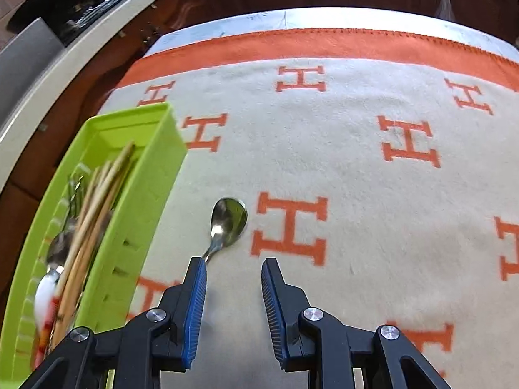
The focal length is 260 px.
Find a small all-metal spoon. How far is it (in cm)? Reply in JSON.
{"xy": [229, 214], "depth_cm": 16.6}
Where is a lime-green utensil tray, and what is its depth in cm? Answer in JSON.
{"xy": [159, 151], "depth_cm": 18.0}
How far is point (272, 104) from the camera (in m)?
0.211
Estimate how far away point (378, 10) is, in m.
0.255
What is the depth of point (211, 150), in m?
0.209
